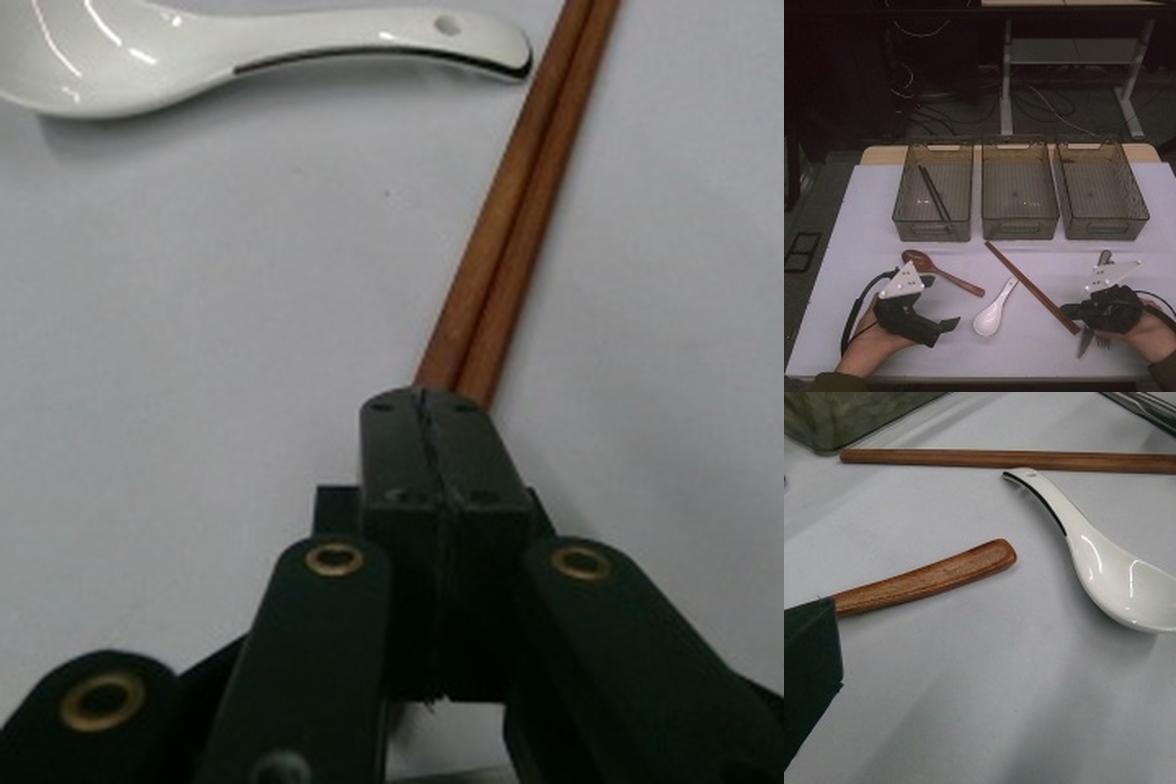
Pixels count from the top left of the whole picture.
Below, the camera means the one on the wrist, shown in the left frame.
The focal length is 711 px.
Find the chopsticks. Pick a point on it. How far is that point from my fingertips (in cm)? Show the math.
Where the fingertips would meet: at (401, 446), depth ≈ 11.2 cm
Chopsticks: at (521, 197), depth ≈ 14.6 cm
Forward = object depth - fingertip depth = 14.6 - 11.2 = 3.4 cm
Right of the fingertips ≈ 2.7 cm
Down from the fingertips ≈ -4.9 cm
Distance = √(forward² + right² + down²) = √(3.4² + 2.7² + (-4.9)²) = 6.5 cm
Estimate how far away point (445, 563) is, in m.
0.074
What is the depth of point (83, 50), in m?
0.172
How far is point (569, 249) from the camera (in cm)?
14.4
